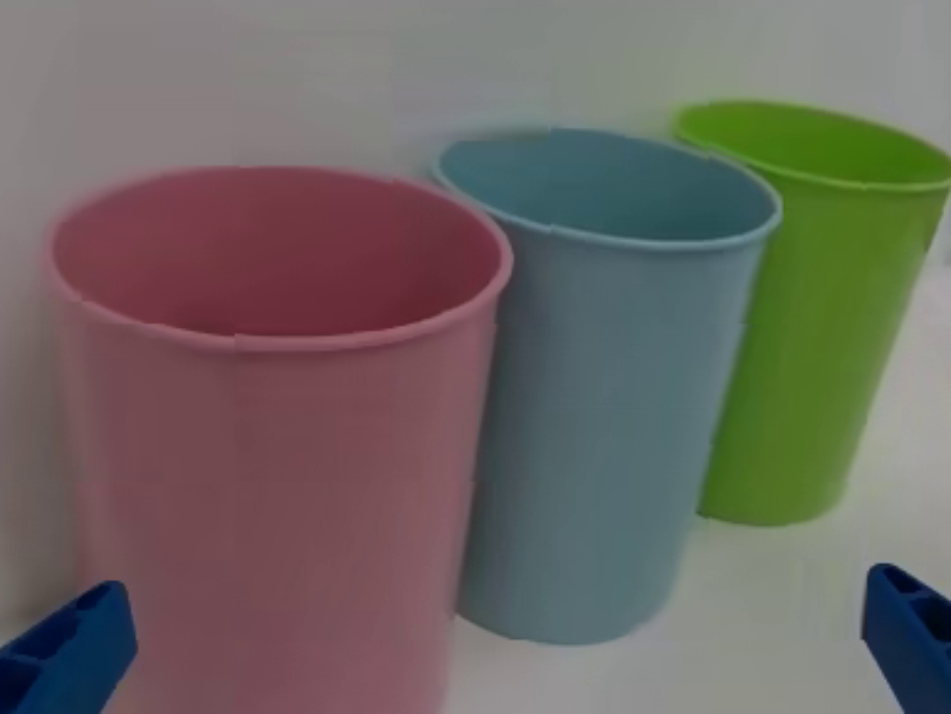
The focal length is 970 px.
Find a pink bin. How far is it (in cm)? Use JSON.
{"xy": [265, 497], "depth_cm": 31.4}
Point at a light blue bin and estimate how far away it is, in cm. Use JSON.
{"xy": [599, 399], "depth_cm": 42.0}
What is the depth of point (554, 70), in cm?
52.8
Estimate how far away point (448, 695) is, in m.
0.454
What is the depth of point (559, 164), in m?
0.522
